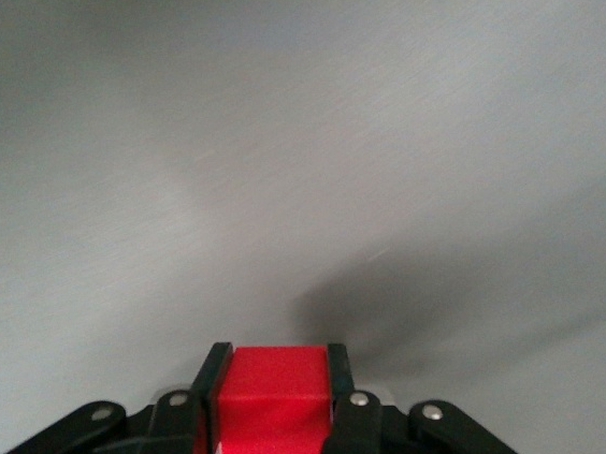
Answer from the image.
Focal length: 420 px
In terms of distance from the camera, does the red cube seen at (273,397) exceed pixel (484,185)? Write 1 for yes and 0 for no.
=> 0
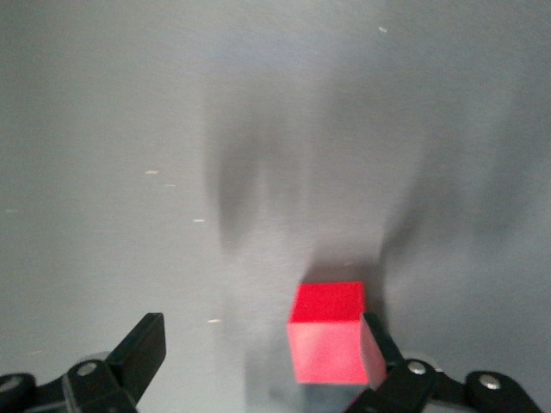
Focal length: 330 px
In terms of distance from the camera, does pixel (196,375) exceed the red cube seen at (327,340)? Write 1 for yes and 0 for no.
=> 1
